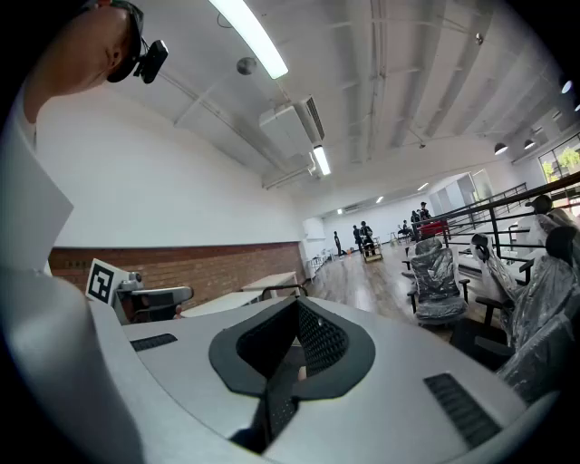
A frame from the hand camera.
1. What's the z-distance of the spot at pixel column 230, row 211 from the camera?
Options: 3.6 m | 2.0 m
2.0 m
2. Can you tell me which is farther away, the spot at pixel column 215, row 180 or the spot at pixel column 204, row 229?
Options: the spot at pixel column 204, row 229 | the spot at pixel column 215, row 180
the spot at pixel column 215, row 180
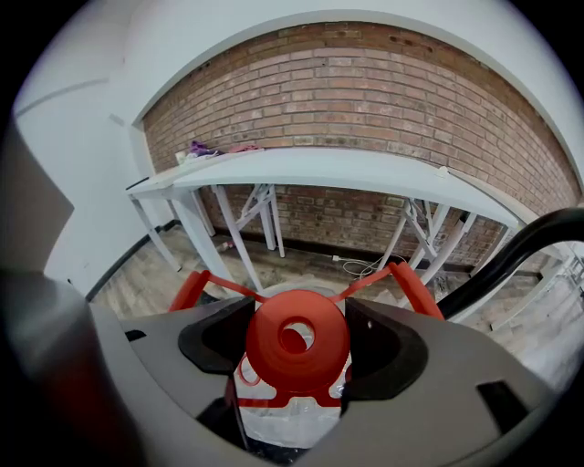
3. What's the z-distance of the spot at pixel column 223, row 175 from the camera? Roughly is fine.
0.2 m
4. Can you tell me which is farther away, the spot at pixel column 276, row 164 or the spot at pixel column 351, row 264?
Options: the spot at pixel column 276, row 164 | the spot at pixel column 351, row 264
the spot at pixel column 351, row 264
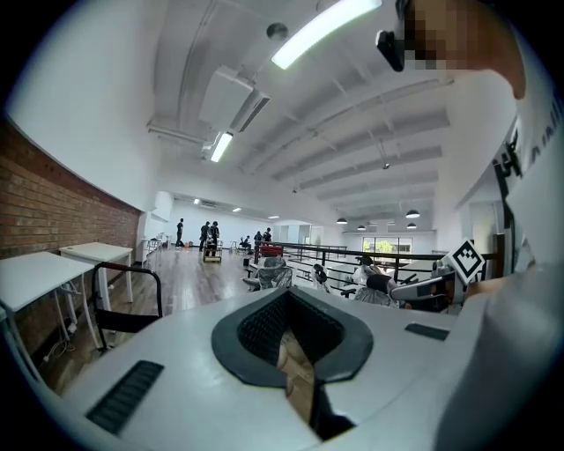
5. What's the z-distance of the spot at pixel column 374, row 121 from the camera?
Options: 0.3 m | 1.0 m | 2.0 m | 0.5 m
2.0 m
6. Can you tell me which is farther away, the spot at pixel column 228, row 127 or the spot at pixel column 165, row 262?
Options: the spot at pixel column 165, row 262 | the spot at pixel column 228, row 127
the spot at pixel column 165, row 262
